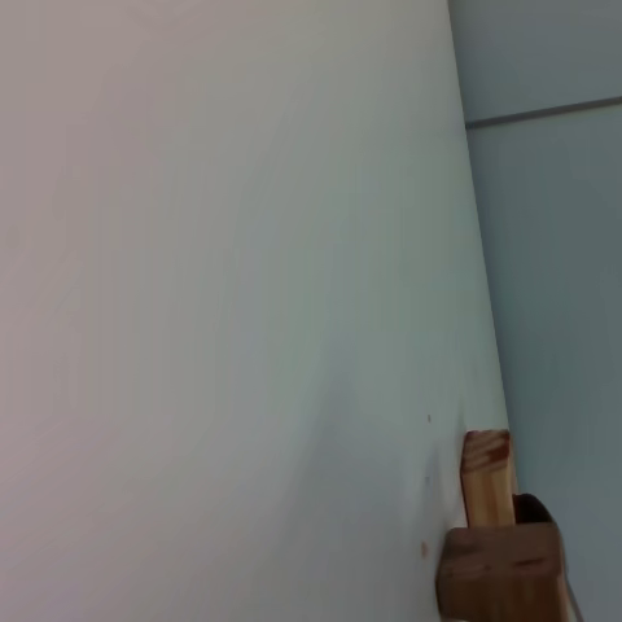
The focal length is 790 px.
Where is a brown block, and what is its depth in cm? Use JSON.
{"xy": [499, 573], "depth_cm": 19.5}
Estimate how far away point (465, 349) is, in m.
0.327
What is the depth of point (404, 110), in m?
0.247
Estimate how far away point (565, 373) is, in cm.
50.4
